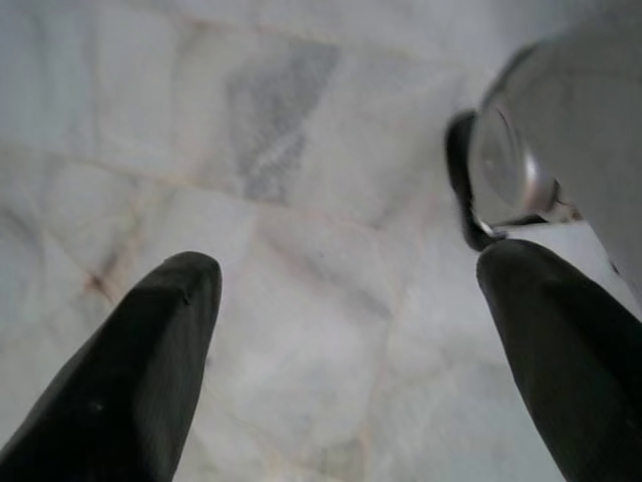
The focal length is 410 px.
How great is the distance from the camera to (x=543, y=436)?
7.8 centimetres

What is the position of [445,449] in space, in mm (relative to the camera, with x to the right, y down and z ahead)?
(195, 341, 662)

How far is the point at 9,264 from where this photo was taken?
32.28 inches

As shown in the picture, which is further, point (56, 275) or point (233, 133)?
point (56, 275)

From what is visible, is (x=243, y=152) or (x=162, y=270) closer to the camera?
(x=162, y=270)

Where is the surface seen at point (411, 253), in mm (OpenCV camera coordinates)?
(128, 20, 611)

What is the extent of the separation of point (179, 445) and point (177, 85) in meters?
0.659

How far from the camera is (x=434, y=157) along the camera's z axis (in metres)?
0.578

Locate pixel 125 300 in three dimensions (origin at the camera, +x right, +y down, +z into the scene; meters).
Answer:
(-0.035, 0.011, 0.071)

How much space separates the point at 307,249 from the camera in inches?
25.27

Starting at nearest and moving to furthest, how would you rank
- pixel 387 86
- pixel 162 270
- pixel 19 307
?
pixel 162 270, pixel 387 86, pixel 19 307

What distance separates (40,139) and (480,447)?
38.25 inches

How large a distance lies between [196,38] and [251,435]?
2.198ft

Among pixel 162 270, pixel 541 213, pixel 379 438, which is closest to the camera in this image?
pixel 162 270

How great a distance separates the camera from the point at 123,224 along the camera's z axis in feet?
2.380

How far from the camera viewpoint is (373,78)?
57.4 cm

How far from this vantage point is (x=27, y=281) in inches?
32.11

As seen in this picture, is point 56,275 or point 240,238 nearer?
point 240,238

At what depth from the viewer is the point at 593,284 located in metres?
0.073

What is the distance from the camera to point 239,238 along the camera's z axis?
661mm

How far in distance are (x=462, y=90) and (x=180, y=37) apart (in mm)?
429

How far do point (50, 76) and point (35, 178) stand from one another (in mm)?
196

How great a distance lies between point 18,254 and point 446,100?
856 millimetres
